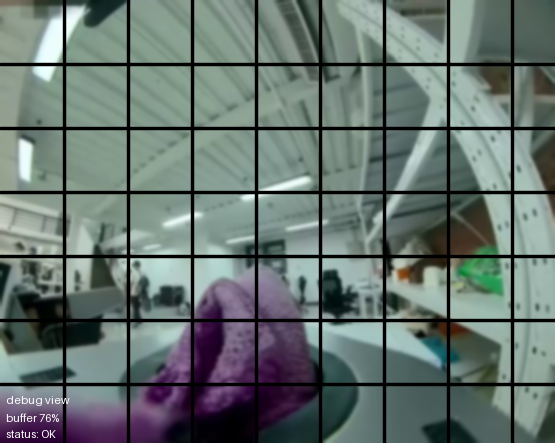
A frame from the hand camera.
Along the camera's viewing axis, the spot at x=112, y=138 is 1.6m out.
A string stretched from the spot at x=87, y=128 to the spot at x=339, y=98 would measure 3.1m.
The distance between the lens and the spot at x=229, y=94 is 1.6m.
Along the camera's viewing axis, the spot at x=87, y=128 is 1.4m out.
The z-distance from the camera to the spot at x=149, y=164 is 2.2m.
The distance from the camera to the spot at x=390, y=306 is 2.2m.
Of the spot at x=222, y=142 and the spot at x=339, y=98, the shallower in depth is the spot at x=339, y=98.
